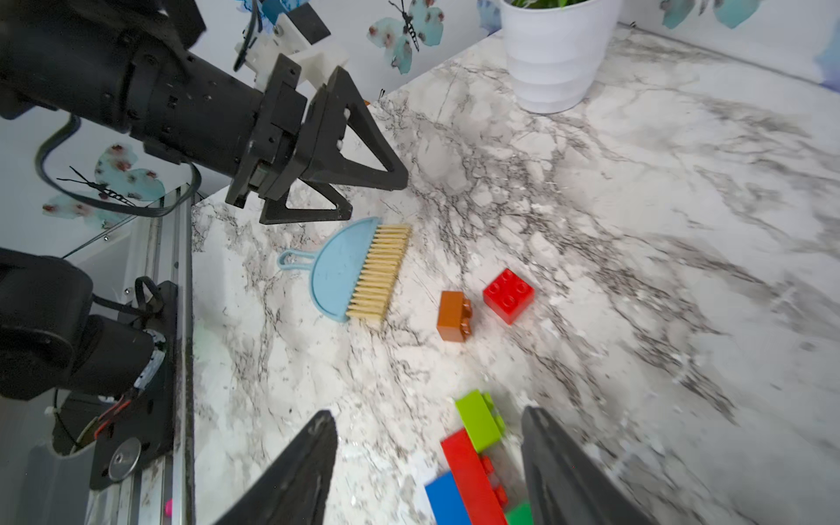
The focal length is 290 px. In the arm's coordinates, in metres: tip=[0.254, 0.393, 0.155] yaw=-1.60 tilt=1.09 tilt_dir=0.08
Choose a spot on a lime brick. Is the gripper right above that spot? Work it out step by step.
Lime brick: pixel (477, 420)
Where the gripper would land: (462, 455)
Error right in the image ~ 0.010 m
Error up in the image ~ 0.018 m
Image right, in the arm's axes = (cos(yaw), sin(yaw)) = (cos(-1.60), sin(-1.60)) = (-0.029, -1.000)
Image up, in the arm's axes = (-sin(yaw), cos(yaw)) = (1.000, -0.029)
Move = error right * image right + error up * image up = 0.010 * (-0.029, -1.000) + 0.018 * (1.000, -0.029) = (0.018, -0.011) m
Target = tip + move = (0.254, 0.393) + (0.018, -0.011) = (0.272, 0.382) m
Distance to move = sqrt(0.018**2 + (-0.011)**2) = 0.021 m
Lined up (within 0.02 m)? 0.021 >= 0.02, so no
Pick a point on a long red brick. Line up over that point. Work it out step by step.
Long red brick: pixel (472, 476)
Where the gripper would land: (462, 455)
Error right in the image ~ 0.005 m
Error up in the image ~ -0.011 m
Image right, in the arm's axes = (cos(yaw), sin(yaw)) = (cos(-1.60), sin(-1.60)) = (-0.029, -1.000)
Image up, in the arm's axes = (-sin(yaw), cos(yaw)) = (1.000, -0.029)
Move = error right * image right + error up * image up = 0.005 * (-0.029, -1.000) + (-0.011) * (1.000, -0.029) = (-0.011, -0.005) m
Target = tip + move = (0.254, 0.393) + (-0.011, -0.005) = (0.243, 0.388) m
Distance to move = sqrt((-0.011)**2 + (-0.005)**2) = 0.012 m
Lined up already (within 0.02 m)? 0.012 < 0.02, so yes
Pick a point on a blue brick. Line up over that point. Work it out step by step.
Blue brick: pixel (448, 499)
Where the gripper would land: (462, 455)
Error right in the image ~ -0.011 m
Error up in the image ~ -0.021 m
Image right, in the arm's axes = (cos(yaw), sin(yaw)) = (cos(-1.60), sin(-1.60)) = (-0.029, -1.000)
Image up, in the arm's axes = (-sin(yaw), cos(yaw)) = (1.000, -0.029)
Move = error right * image right + error up * image up = -0.011 * (-0.029, -1.000) + (-0.021) * (1.000, -0.029) = (-0.021, 0.012) m
Target = tip + move = (0.254, 0.393) + (-0.021, 0.012) = (0.233, 0.405) m
Distance to move = sqrt((-0.021)**2 + 0.012**2) = 0.024 m
Lined up already (within 0.02 m)? 0.024 >= 0.02, so no
